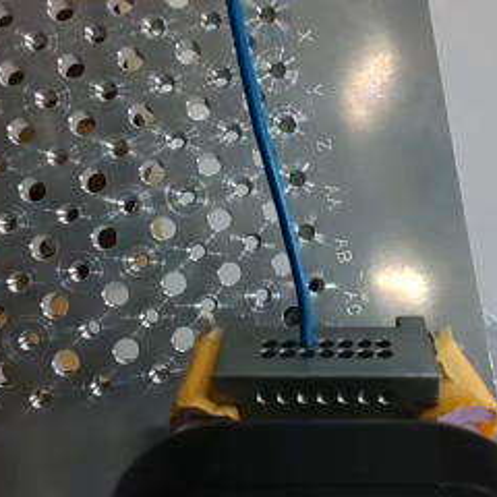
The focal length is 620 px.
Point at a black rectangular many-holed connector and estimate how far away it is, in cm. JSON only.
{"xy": [367, 375], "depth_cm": 11.1}
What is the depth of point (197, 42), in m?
0.222
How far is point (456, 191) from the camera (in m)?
0.237
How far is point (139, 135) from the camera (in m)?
0.219
